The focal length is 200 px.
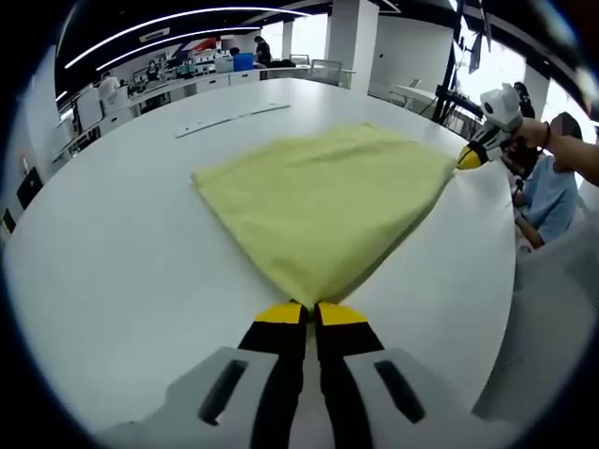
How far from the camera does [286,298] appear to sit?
13.0cm

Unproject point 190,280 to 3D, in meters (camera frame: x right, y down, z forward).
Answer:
(-0.086, 0.044, 0.136)

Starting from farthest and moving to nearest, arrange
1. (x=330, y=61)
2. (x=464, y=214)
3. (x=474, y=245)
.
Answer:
(x=330, y=61) → (x=464, y=214) → (x=474, y=245)

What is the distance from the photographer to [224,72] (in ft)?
6.502

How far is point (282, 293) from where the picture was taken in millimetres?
133

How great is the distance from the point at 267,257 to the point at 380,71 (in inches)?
220.65

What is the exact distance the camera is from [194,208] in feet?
0.620

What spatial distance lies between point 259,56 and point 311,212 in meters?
5.122

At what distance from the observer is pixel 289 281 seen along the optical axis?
0.132 meters

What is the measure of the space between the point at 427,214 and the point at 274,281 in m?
0.179

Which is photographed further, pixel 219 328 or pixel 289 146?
pixel 289 146

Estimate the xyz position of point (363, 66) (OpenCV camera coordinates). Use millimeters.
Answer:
(1414, -3580, 3288)

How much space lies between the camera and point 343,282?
0.443 feet

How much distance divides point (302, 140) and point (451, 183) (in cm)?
25.0

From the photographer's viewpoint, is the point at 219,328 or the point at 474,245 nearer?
the point at 219,328

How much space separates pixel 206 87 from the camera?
5.368ft

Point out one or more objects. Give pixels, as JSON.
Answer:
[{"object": "table", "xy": [119, 262]}]

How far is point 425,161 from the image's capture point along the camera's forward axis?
267mm
